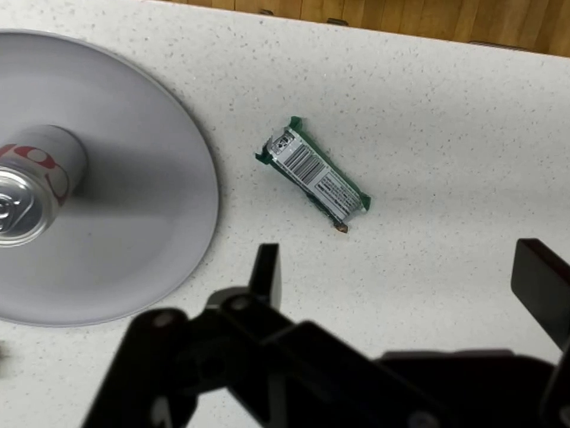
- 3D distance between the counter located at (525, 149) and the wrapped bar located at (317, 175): 24.2 centimeters
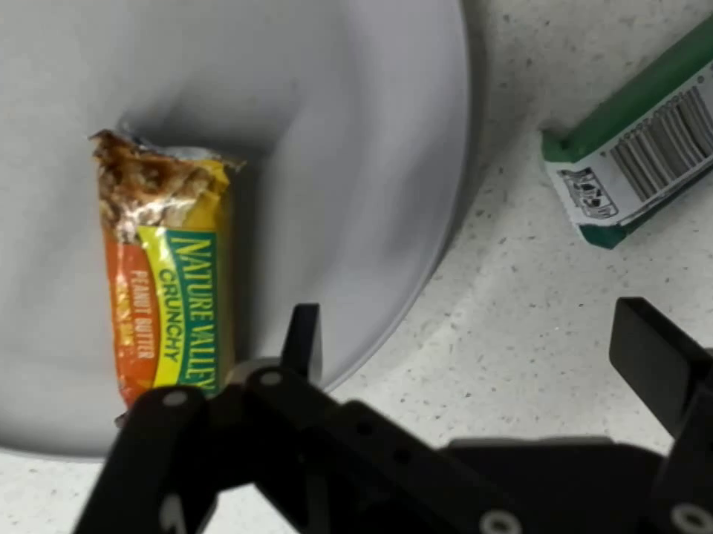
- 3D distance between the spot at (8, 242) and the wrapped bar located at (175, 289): 7.0 centimeters
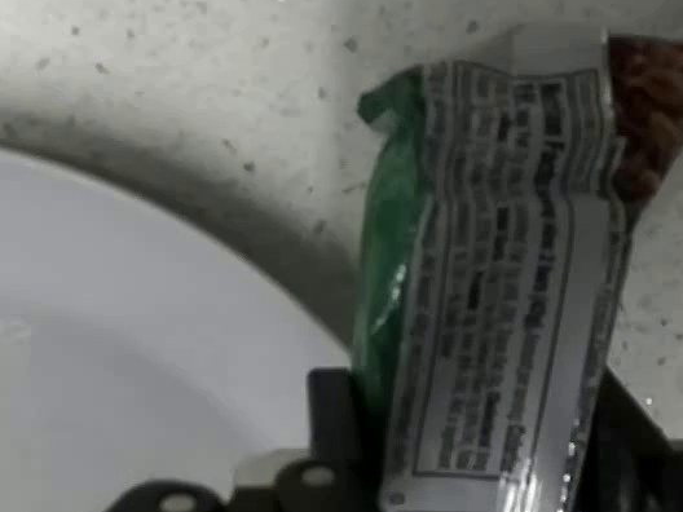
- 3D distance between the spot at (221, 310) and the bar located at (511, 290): 7.5 centimeters
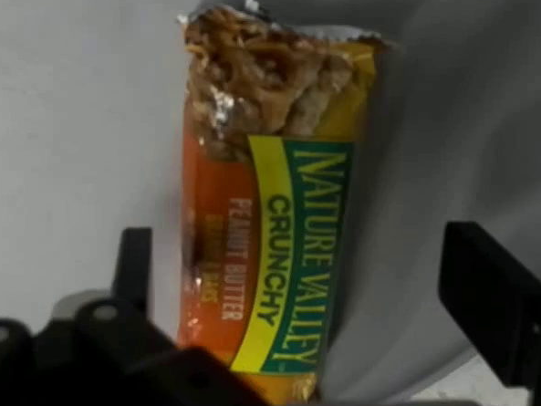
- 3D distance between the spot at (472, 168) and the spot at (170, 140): 8.4 centimeters
